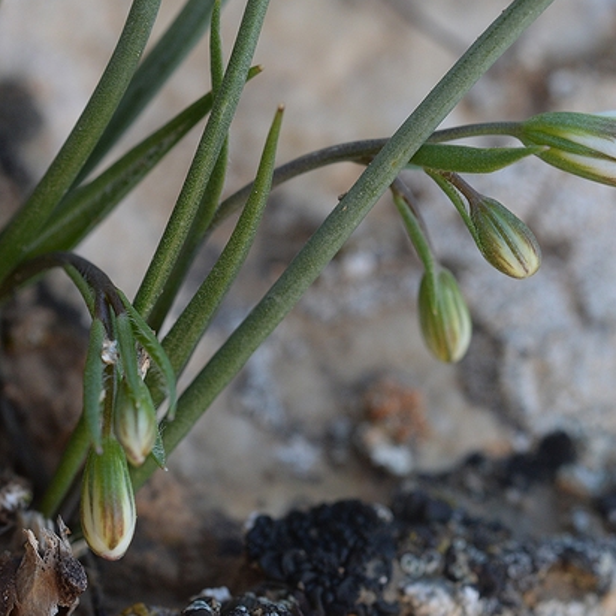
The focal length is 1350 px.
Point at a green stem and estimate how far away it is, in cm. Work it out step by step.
Location: (353, 154)
Edge pixels: (222, 202), (518, 124)
Span in pixels = sqrt((518 - 222)**2 + (202 - 124)**2) = 306 px
Physical span ~ 2.1 cm
Depth = focal length * physical span / span in pixels = 1350 * 2.1 / 306 = 9.3 cm
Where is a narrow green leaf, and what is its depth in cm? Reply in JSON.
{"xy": [207, 198], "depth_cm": 9.7}
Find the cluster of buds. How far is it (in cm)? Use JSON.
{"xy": [507, 233], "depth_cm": 9.3}
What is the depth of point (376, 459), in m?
0.128
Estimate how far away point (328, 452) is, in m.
0.130
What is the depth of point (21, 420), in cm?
11.6
